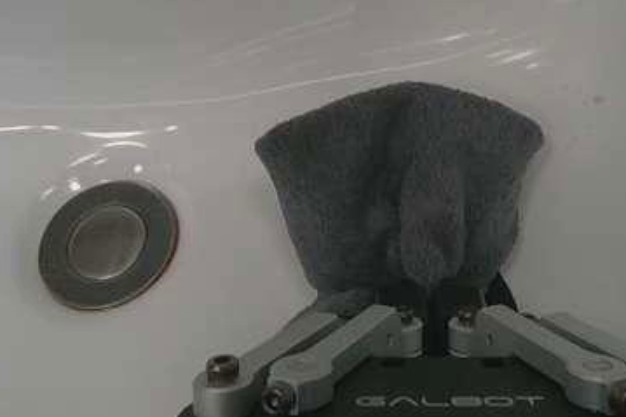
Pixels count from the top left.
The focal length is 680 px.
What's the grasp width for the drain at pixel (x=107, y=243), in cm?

roughly 5.9 cm

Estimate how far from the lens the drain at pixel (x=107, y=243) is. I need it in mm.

Roughly 288 mm.

